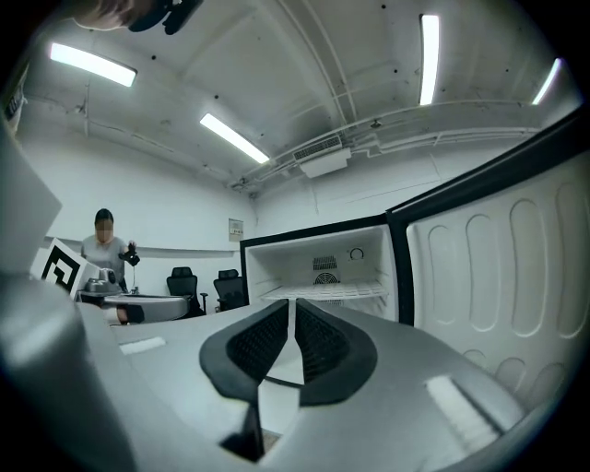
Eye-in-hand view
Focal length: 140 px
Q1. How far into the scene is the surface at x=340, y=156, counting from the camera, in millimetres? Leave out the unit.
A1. 2280

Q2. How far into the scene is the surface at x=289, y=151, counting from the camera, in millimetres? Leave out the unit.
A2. 2228

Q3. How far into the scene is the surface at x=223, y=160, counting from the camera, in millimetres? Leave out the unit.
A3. 2625

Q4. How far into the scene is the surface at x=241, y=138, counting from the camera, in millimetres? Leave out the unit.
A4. 1634

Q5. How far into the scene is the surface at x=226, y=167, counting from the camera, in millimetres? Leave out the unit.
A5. 2769

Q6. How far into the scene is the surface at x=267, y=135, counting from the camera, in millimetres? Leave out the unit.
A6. 2299

